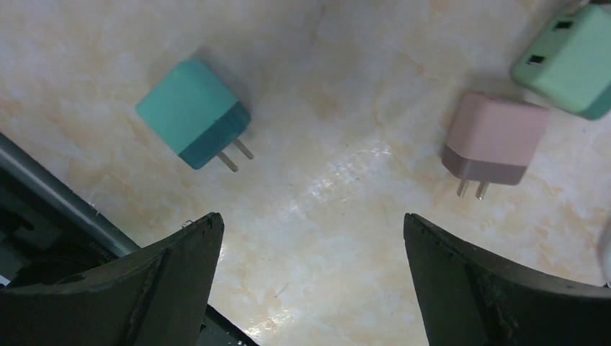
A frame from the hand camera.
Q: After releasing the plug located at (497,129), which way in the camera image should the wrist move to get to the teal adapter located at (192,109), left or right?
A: left
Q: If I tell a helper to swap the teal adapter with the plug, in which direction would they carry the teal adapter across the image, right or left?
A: right
